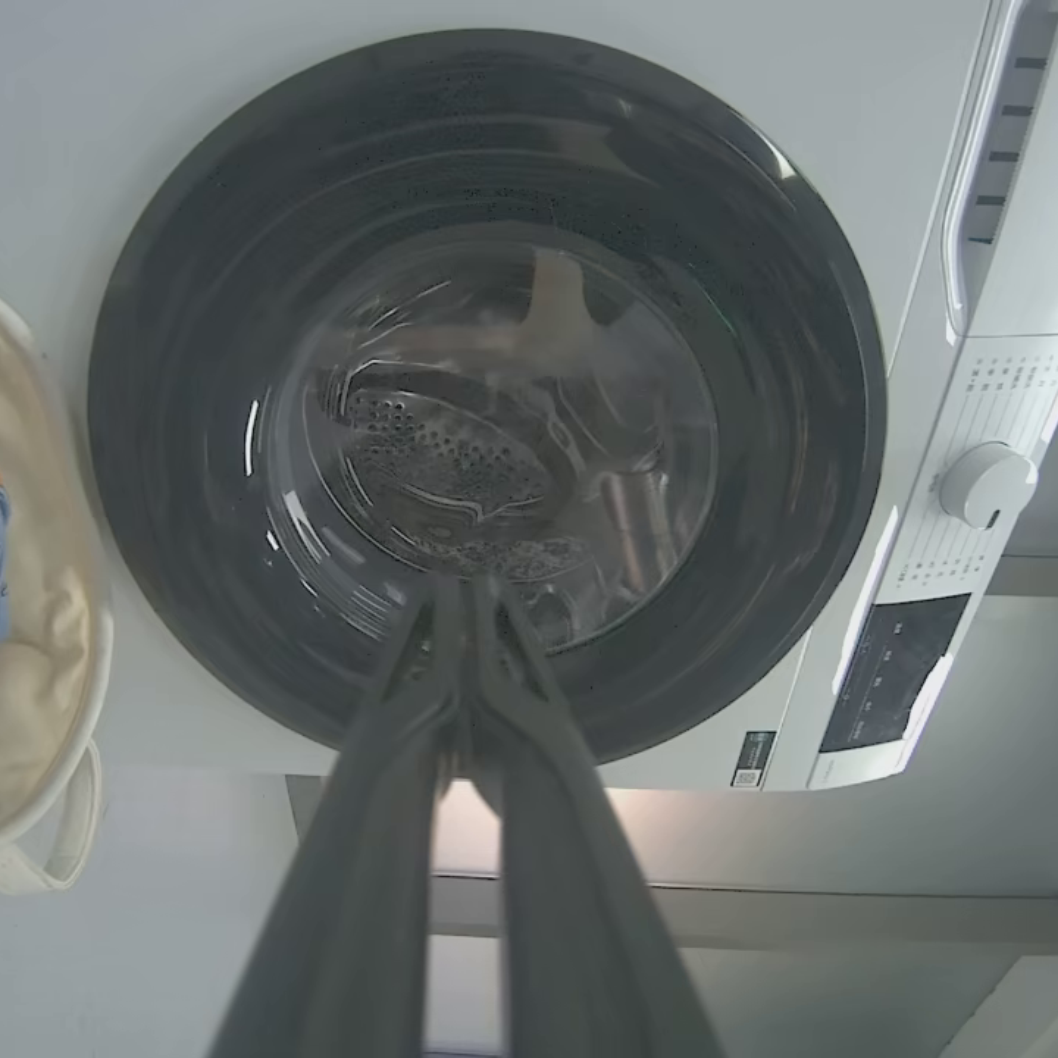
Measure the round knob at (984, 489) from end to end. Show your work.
Real size ≈ 5.4 cm
Endpoints: (963, 521), (1012, 448)
Size in the image = sqrt((1012 - 963)^2 + (521 - 448)^2) = 88 px
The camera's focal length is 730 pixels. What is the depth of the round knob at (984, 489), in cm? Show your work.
Distance = focal length * real size / size in the image = 730 * 5.4 / 88 = 44.8 cm
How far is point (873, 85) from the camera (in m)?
0.350
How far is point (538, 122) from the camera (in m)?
0.354
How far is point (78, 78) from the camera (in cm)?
37.5
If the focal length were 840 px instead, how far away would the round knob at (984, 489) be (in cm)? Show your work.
Distance = focal length * real size / size in the image = 840 * 5.4 / 88 = 51.5 cm
